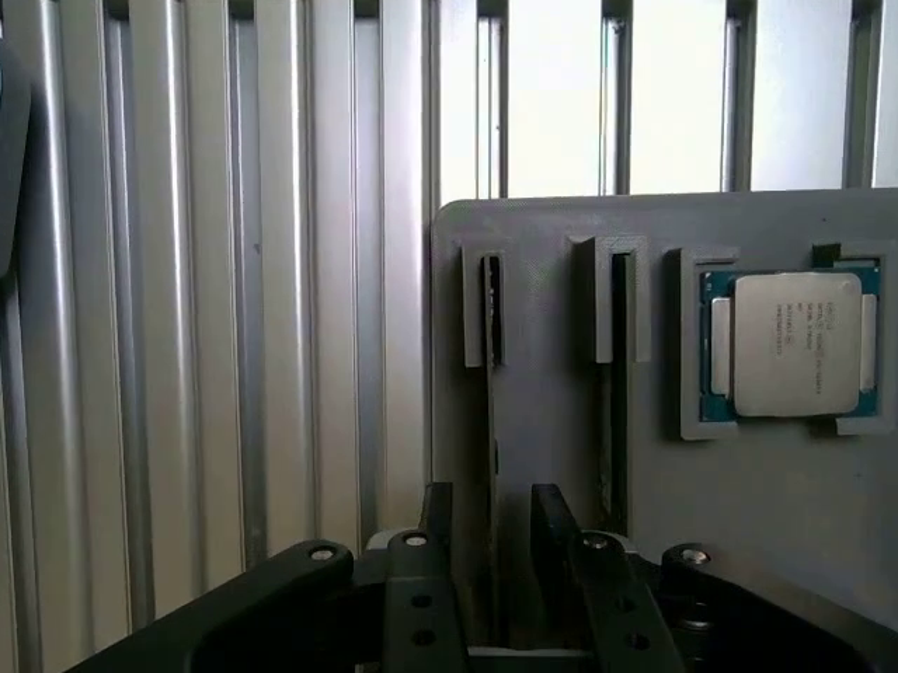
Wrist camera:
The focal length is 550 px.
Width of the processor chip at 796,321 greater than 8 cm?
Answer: No
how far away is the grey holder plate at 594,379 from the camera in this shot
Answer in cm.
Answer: 17.5
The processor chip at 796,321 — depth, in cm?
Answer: 15.9
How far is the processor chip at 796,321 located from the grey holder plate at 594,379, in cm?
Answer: 6.0
